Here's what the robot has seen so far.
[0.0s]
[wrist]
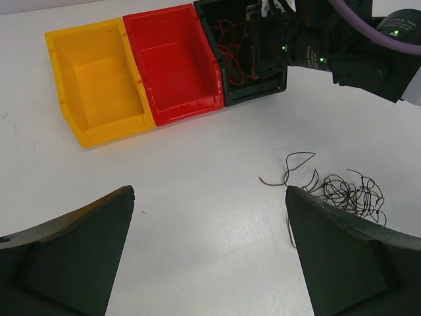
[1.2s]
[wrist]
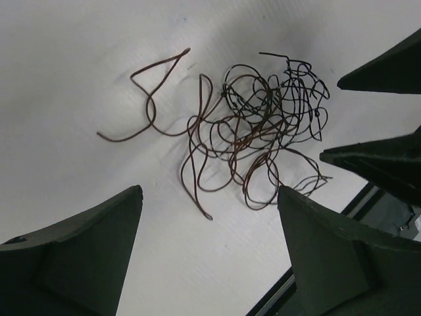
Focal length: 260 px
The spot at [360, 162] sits 19.5 cm from the camera.
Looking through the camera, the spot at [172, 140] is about 23.0 cm away.
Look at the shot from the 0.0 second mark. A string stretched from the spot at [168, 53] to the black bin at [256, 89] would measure 18.5 cm.
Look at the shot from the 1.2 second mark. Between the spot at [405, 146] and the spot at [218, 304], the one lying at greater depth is the spot at [218, 304].
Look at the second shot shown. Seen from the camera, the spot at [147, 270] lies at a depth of 25.0 cm.
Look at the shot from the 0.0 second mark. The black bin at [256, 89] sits 44.4 cm from the camera.
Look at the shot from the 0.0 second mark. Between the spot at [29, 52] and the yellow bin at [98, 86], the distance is 14.4 cm.
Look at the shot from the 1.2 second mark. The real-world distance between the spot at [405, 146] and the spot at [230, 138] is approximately 14.0 cm.
